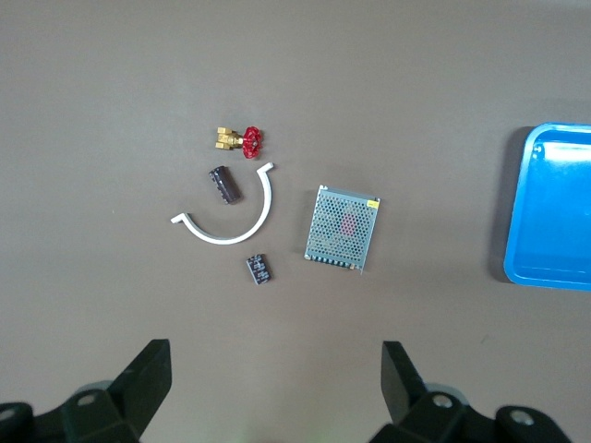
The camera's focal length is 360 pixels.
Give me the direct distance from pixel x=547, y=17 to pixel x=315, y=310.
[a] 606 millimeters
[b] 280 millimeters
a
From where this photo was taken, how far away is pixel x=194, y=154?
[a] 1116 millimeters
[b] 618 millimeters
b
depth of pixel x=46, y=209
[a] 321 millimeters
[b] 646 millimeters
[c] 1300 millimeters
b
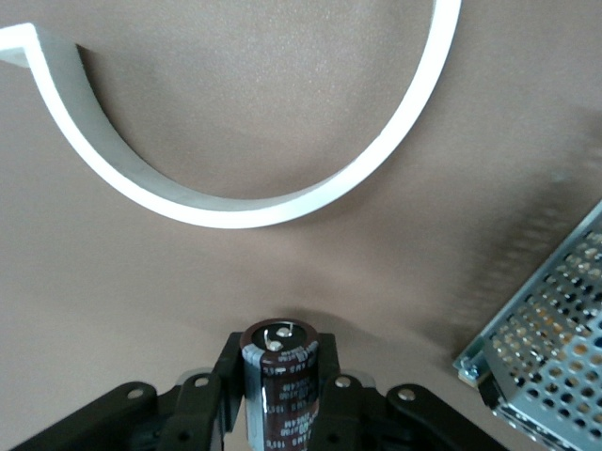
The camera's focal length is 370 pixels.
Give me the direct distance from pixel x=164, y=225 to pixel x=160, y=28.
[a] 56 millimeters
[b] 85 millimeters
b
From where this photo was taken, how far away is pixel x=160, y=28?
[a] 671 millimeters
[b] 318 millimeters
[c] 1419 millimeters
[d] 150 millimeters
d
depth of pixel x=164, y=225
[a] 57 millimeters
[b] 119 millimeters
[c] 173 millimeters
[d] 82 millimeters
c
